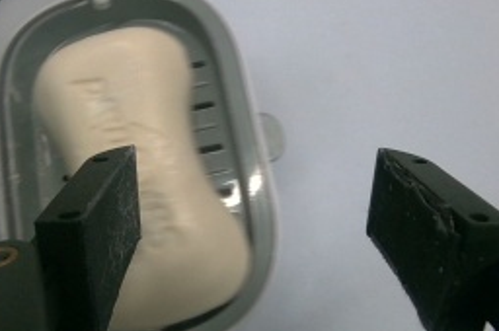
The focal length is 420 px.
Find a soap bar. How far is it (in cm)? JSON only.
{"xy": [112, 88], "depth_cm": 13.7}
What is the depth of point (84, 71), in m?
0.14
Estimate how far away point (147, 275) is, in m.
0.12
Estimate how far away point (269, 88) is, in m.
0.19
